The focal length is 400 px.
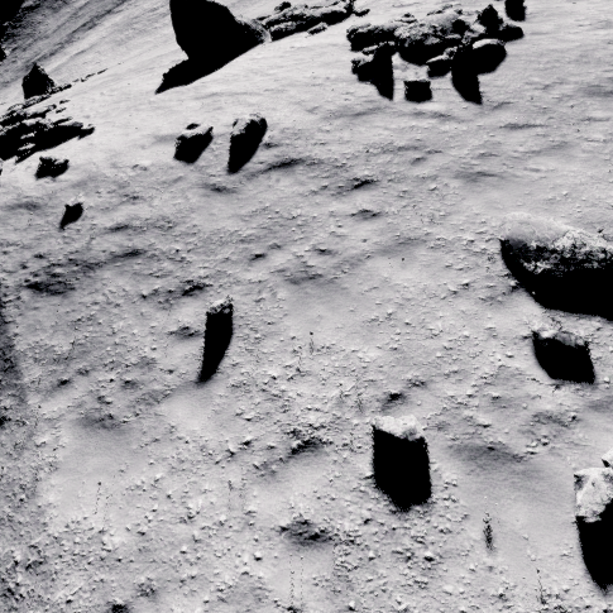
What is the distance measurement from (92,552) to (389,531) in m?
3.83

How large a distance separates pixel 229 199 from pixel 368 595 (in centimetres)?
819

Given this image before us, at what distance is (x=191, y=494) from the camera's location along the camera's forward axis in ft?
17.7

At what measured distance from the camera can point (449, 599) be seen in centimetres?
399

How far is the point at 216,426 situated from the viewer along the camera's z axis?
6010mm

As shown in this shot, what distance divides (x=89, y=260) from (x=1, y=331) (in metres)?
2.22

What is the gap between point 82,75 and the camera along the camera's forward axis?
135 ft

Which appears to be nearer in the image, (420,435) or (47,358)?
(420,435)

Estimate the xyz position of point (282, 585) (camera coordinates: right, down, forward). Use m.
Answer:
(-0.27, 3.18, 4.45)

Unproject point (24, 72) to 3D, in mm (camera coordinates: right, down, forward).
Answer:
(-46043, -38193, 72313)

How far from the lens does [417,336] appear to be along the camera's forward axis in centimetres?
609

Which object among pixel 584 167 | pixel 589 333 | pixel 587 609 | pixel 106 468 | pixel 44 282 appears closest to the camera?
pixel 587 609

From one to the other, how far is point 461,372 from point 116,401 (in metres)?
5.55

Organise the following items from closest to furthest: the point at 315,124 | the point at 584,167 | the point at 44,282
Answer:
the point at 584,167
the point at 44,282
the point at 315,124

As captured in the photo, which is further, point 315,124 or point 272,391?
point 315,124

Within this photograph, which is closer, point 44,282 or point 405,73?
point 44,282

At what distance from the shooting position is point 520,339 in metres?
5.68

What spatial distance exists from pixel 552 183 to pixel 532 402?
4832 mm

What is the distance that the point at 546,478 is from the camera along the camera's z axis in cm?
446

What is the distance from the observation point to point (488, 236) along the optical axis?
7116 millimetres

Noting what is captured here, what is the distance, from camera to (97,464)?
6141mm

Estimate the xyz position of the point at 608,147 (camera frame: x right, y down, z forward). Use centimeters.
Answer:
(617, -323, 803)

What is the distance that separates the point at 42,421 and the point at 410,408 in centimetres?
610
